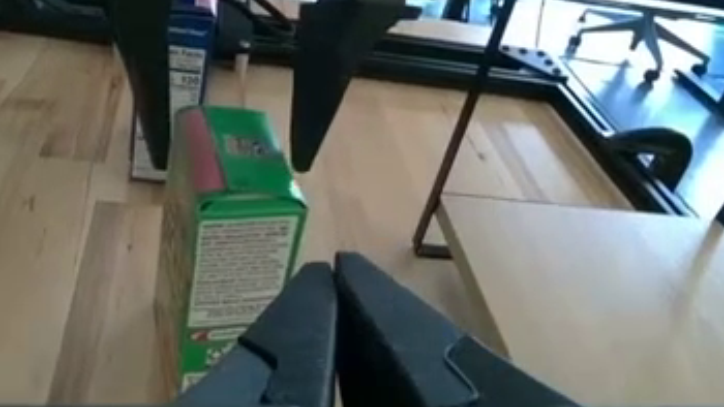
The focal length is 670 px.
So is the surface at (315,215) further from the camera than 1000 mm, would you say? (yes/no) Answer: No
camera to the surface at (669,104) distance pls
Answer in millimeters. Use a full sentence. Answer: The camera sees the surface at (669,104) at a depth of 3294 mm.
Can you estimate how far the surface at (503,222) is from the surface at (288,348) (millimeters)? Use a full sentence. Answer: The distance from the surface at (288,348) to the surface at (503,222) is 353 mm.
How far does the surface at (311,222) lie from the point of view of this shot (millimeters)? Use a full sentence. Answer: From the lens, the surface at (311,222) is about 440 mm away.
need distance the surface at (311,222) to the surface at (501,166)
Answer in millimeters. Use a full sentence. Answer: The real-world distance between the surface at (311,222) and the surface at (501,166) is approximately 192 mm.
